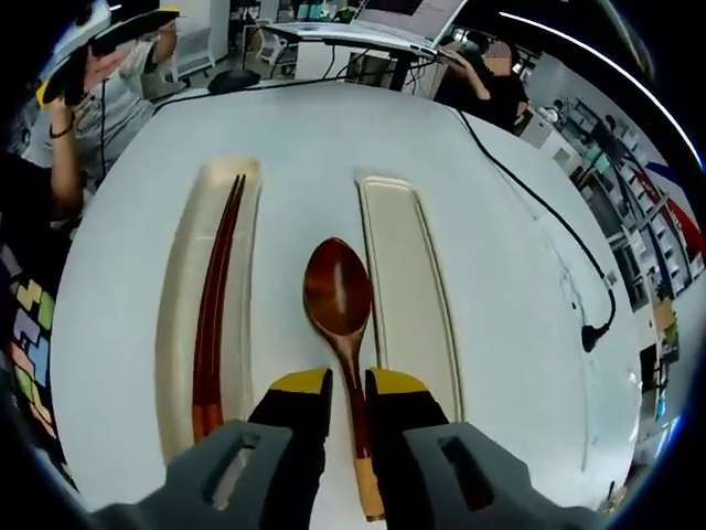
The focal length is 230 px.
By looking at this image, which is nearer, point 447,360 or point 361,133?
point 447,360

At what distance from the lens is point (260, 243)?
0.152 metres

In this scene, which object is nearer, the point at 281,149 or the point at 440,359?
the point at 440,359

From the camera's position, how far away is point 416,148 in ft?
0.852

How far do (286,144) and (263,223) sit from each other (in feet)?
0.359

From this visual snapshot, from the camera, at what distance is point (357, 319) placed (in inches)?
5.06

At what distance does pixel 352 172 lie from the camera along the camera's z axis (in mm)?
207

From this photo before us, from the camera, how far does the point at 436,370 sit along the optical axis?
5.17 inches

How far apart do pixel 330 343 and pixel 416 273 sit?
0.080 meters

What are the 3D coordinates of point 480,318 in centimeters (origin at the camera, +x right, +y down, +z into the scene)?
(10.1, 4.3, 15.7)

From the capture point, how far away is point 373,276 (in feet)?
0.510

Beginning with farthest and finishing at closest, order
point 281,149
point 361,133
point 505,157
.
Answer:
1. point 505,157
2. point 361,133
3. point 281,149

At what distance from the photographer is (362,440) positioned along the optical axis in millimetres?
102

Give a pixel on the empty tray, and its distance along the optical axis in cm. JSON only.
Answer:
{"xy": [407, 287], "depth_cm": 15.7}

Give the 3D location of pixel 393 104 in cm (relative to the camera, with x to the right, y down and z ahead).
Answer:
(7.5, -27.8, 33.3)

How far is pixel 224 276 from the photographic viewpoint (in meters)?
0.133

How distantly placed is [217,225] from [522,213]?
0.352 metres

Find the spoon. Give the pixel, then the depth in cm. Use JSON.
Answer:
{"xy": [340, 320], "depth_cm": 12.7}

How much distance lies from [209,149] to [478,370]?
12.52 inches

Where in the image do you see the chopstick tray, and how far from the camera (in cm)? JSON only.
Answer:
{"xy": [174, 331], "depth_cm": 10.9}

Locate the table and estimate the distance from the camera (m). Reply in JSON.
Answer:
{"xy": [517, 287], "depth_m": 0.182}
